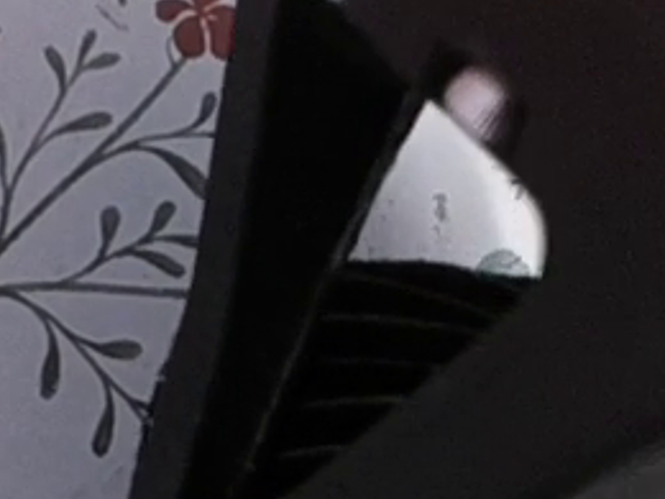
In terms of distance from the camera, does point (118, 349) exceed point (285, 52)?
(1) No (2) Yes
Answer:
(2) Yes
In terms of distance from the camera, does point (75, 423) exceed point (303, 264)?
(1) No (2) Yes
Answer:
(2) Yes
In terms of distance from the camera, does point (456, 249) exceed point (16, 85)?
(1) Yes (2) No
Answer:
(1) Yes
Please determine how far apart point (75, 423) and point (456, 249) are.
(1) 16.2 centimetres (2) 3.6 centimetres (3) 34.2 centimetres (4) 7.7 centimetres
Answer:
(4) 7.7 centimetres
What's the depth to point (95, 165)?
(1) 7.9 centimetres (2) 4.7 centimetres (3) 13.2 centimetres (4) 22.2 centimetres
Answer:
(3) 13.2 centimetres
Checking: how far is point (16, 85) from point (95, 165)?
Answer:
1.9 centimetres
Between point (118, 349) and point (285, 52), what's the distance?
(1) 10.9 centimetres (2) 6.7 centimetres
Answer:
(2) 6.7 centimetres
